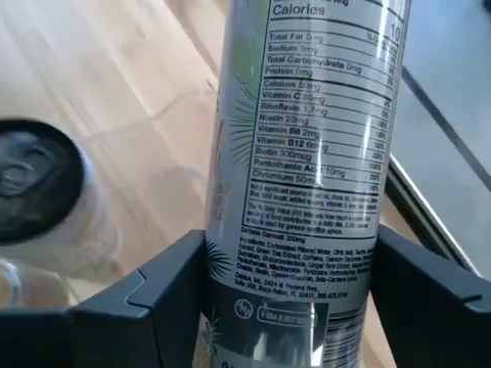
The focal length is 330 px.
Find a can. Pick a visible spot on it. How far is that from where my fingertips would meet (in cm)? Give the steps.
Where the fingertips would meet: at (288, 240), depth ≈ 10.9 cm
Can: at (306, 153), depth ≈ 8.4 cm
Ahead = object depth - fingertip depth = 8.4 - 10.9 = -2.5 cm
Right of the fingertips ≈ 0.2 cm
Down from the fingertips ≈ -2.6 cm
Total distance = √(ahead² + right² + down²) = √((-2.5)² + 0.2² + (-2.6)²) = 3.6 cm
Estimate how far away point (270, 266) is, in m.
0.083
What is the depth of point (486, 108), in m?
1.865
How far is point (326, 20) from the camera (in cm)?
8.3
